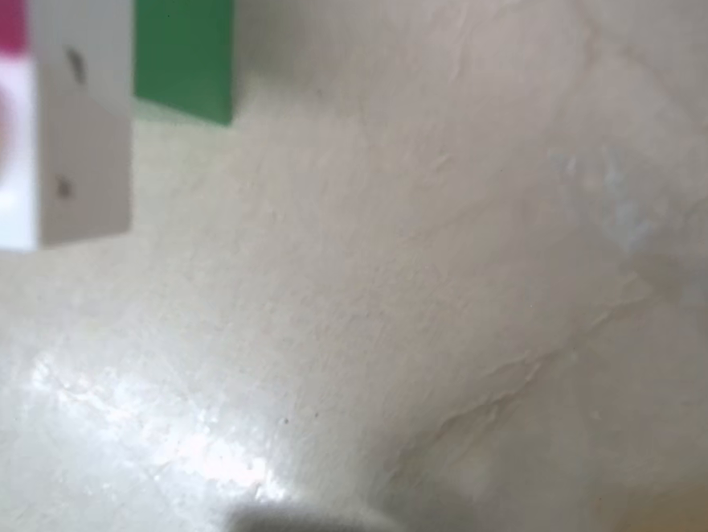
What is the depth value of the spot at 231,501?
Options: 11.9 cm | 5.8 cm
11.9 cm

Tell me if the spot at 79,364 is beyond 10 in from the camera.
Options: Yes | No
No

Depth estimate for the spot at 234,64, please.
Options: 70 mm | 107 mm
107 mm

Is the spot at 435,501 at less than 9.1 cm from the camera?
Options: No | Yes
No

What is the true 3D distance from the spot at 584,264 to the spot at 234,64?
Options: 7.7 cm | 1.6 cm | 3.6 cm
7.7 cm

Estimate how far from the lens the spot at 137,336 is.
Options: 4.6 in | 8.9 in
4.6 in

